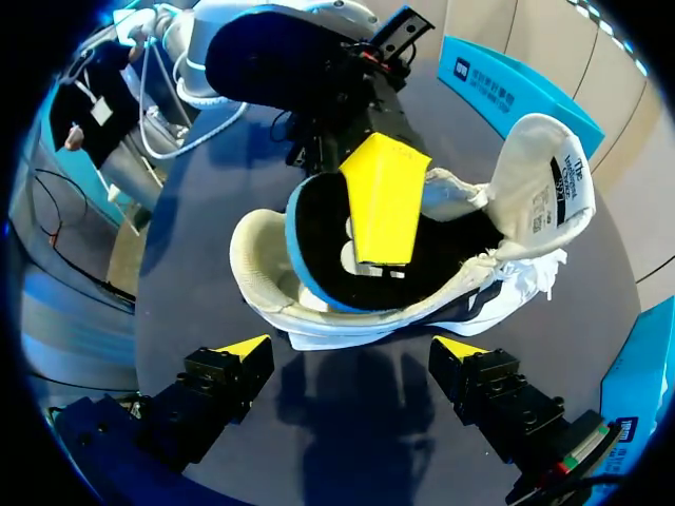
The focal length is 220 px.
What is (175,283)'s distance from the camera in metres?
0.206

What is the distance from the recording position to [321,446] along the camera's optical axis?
0.144m

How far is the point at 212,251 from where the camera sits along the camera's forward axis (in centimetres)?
22.2

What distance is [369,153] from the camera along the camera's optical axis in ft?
0.232

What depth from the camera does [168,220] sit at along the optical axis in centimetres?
24.5

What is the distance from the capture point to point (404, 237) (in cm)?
7.4

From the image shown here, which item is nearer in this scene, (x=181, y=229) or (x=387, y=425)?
(x=387, y=425)

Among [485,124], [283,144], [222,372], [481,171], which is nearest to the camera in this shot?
[222,372]

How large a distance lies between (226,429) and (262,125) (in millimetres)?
444

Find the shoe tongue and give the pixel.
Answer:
(554, 178)

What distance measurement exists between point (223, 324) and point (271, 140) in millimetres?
275

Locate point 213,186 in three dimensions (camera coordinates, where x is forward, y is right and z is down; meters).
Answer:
(0.264, -0.202, -0.107)

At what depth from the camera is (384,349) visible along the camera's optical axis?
0.180 metres

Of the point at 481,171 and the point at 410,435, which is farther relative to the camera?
the point at 481,171

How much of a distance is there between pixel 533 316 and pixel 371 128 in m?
0.252

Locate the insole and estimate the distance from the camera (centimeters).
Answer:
[315, 237], 7.4 centimeters

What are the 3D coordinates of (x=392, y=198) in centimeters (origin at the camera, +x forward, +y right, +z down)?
(7.1, 1.3, -2.0)

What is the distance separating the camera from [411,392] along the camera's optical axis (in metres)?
0.163

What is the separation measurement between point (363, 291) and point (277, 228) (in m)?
0.060
